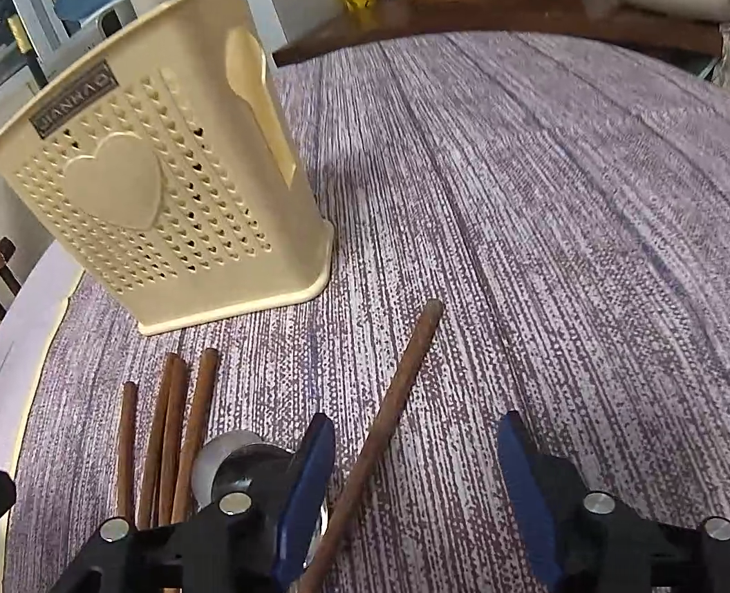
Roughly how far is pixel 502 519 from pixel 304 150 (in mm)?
306

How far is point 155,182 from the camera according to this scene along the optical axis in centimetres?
16.1

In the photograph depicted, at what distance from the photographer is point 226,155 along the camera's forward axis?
15.5 centimetres

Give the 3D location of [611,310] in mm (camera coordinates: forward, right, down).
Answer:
(160, 104, 5)

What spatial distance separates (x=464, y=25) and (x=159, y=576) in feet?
2.306

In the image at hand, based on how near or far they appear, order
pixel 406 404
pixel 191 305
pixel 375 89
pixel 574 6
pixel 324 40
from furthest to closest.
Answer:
pixel 324 40 → pixel 574 6 → pixel 375 89 → pixel 191 305 → pixel 406 404

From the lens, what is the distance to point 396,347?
181mm

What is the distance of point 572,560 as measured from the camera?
0.198ft

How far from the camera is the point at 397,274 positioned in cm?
21.0

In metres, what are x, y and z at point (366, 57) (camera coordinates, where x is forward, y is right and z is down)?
(0.488, -0.006, -0.309)

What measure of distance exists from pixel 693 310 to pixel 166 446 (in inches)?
9.69

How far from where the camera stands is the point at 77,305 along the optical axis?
1.008 ft

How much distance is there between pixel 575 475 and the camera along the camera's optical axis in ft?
0.263

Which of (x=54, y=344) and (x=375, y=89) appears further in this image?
(x=375, y=89)

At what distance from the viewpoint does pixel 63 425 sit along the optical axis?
21.9 cm

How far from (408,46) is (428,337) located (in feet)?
1.473

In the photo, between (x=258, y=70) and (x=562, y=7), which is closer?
(x=258, y=70)

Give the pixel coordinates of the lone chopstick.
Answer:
[394,401]
